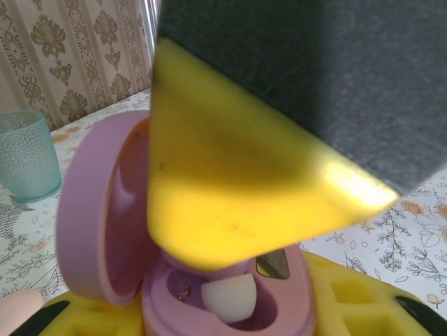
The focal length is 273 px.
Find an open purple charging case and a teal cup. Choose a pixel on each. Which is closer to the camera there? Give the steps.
Open purple charging case: at (296, 303), depth: about 5.5 cm
Teal cup: at (24, 154), depth: about 30.7 cm
Comparison: 5.5 < 30.7
Closer to the camera: open purple charging case
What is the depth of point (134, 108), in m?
0.623
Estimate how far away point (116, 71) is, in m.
0.664
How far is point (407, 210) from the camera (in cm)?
30.1
